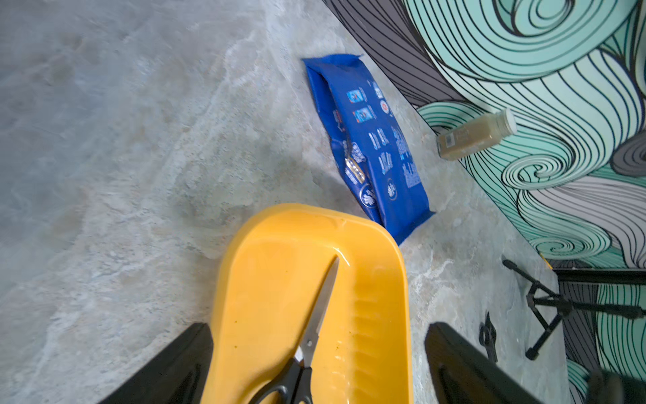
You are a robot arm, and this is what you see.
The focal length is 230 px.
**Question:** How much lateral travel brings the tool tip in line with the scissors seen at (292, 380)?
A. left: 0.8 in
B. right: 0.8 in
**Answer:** A.

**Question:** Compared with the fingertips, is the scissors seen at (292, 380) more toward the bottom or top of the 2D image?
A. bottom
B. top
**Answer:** A.

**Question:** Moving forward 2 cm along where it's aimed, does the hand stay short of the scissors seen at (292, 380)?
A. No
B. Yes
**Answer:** B.

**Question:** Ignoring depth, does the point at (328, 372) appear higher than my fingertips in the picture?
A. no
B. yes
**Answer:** A.

